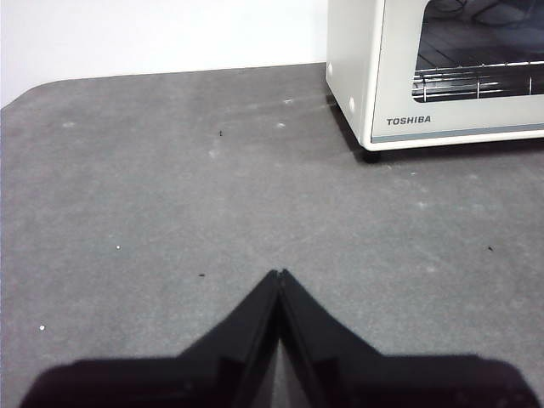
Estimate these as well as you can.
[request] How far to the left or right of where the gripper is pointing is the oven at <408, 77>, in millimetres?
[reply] right 110 millimetres
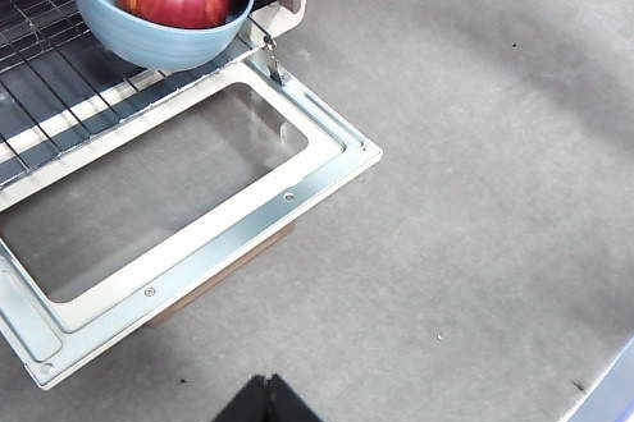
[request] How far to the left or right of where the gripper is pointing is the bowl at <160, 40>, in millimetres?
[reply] left 66 millimetres
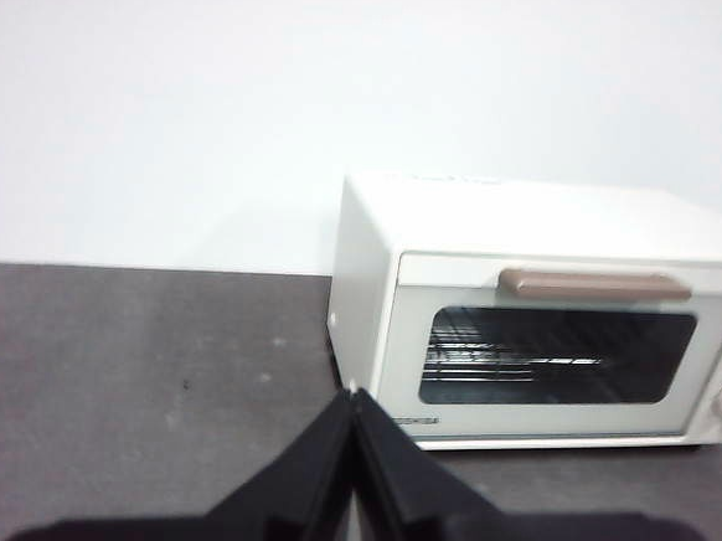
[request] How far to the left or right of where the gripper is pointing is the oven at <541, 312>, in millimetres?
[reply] right 142 millimetres
